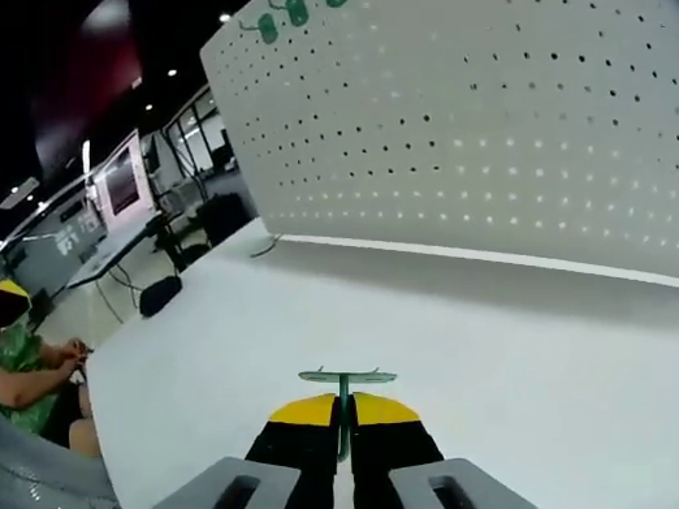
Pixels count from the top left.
- Which of the white bench seen at column 548, row 374 and the point at column 277, row 319 is at the front, depth-wise?
- the white bench seen at column 548, row 374
- From the camera, how far is the pegboard mounting plate seen at column 509, row 113?
- 17.7 cm
- how far away is the point at column 197, row 367 from the camera in this shot
- 25.1 cm
- Check if the point at column 419, row 255 is closer to camera than the point at column 187, row 189.
- yep
